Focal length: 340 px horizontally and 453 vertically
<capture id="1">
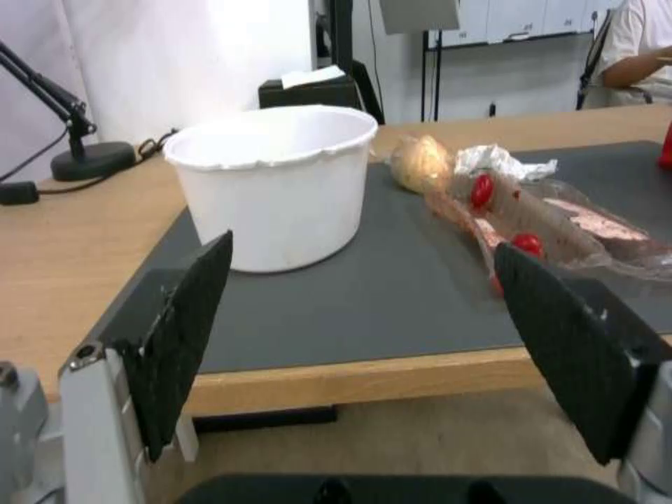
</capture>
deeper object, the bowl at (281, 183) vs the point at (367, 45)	point at (367, 45)
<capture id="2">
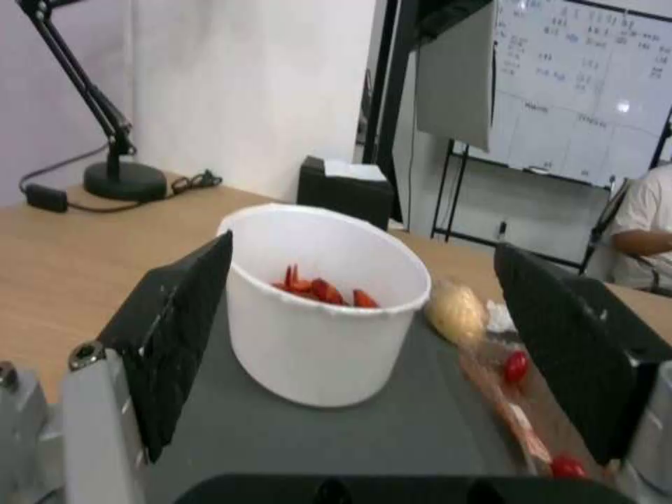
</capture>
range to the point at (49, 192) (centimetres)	54.0
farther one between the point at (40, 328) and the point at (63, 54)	point at (63, 54)
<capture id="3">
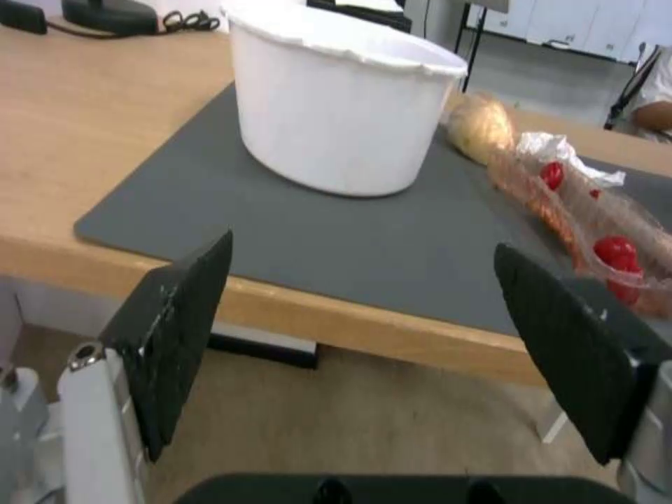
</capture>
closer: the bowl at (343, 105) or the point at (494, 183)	bowl at (343, 105)
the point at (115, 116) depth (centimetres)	34.6
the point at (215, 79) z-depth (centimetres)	49.6
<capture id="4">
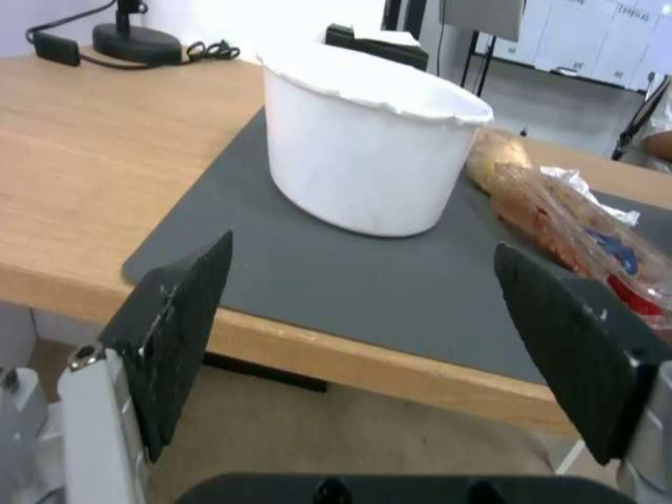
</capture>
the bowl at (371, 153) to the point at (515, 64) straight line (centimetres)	290.6
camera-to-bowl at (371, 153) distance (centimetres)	27.0
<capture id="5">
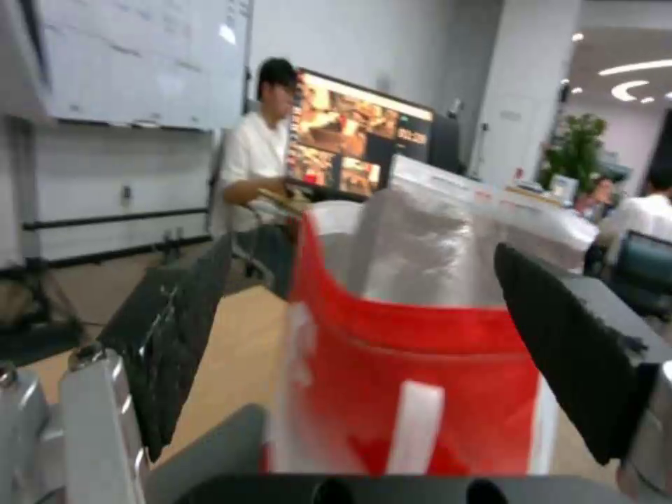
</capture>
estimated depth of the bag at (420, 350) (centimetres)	19.9
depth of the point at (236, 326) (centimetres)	71.6
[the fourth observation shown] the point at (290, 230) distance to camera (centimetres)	29.6
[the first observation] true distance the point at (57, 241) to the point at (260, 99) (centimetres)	40.7
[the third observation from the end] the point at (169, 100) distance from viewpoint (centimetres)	40.4
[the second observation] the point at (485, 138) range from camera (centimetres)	172.9
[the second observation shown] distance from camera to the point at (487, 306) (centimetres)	52.7
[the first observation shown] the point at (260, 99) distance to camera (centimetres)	70.7
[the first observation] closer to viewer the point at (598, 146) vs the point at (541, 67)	point at (598, 146)
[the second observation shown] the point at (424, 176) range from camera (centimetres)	300.9
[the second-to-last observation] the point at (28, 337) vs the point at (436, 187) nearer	point at (436, 187)
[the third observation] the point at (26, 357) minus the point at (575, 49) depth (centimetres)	-158.5
